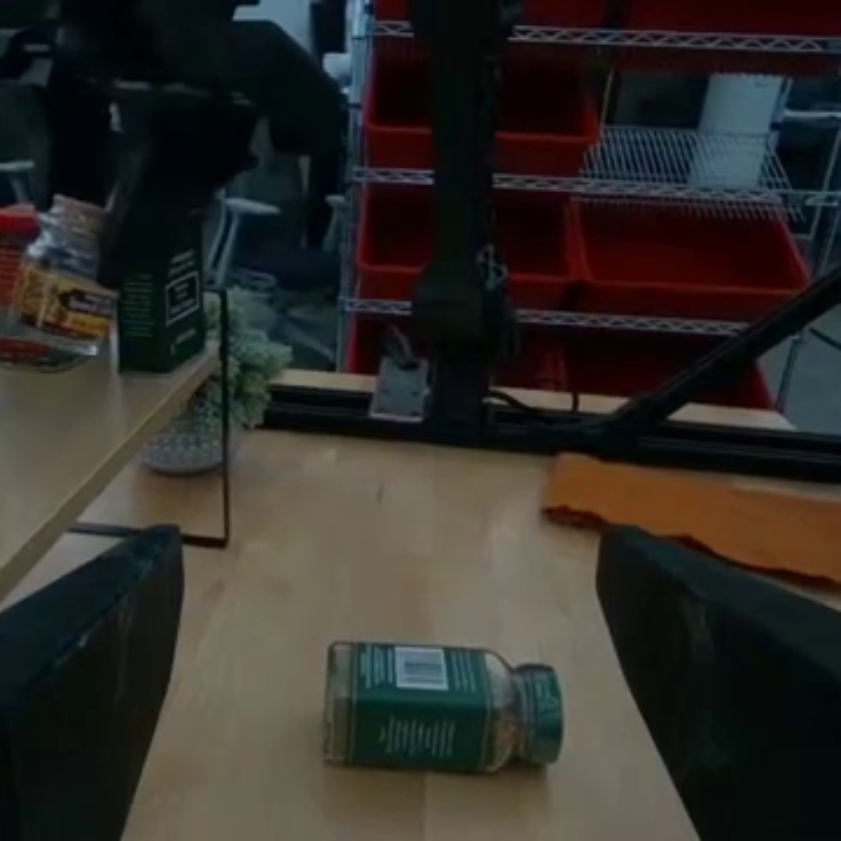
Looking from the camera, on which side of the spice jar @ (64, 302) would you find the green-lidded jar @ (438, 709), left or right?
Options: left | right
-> right
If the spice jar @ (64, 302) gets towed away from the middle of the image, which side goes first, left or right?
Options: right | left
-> left
